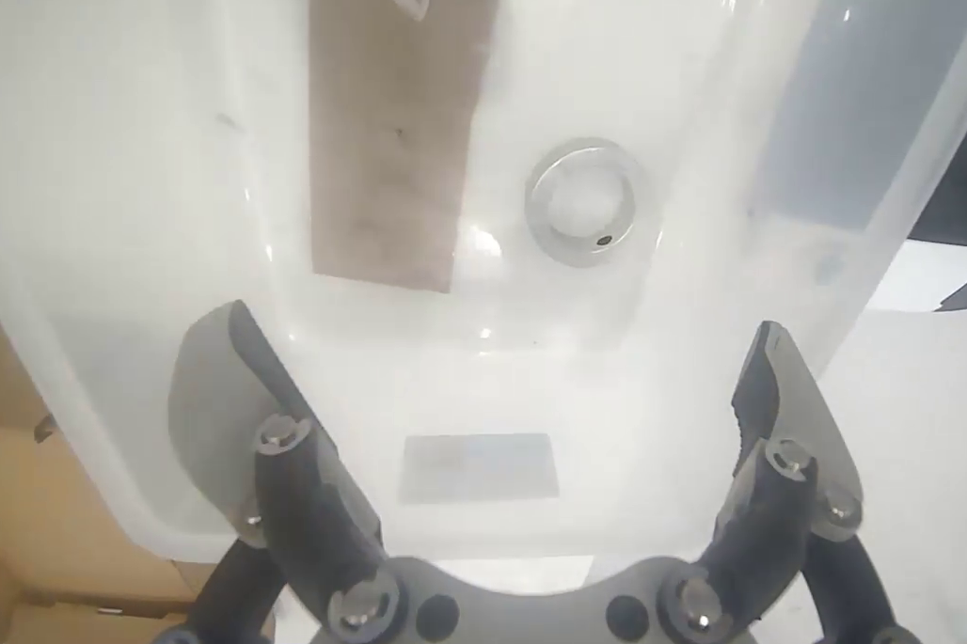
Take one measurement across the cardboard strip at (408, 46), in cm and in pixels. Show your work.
Real size ≈ 6.4 cm
Opposite edges: (308, 42), (489, 51)
Size in the image = sqrt((489 - 308)^2 + (51 - 42)^2) = 181 px
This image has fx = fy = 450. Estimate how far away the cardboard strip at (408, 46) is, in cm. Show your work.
Depth = focal length * real size / size in the image = 450 * 6.4 / 181 = 15.9 cm
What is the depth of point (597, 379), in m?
0.248
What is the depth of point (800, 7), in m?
0.159
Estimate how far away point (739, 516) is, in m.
0.074
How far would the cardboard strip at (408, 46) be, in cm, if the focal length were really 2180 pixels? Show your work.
Depth = focal length * real size / size in the image = 2180 * 6.4 / 181 = 77.1 cm
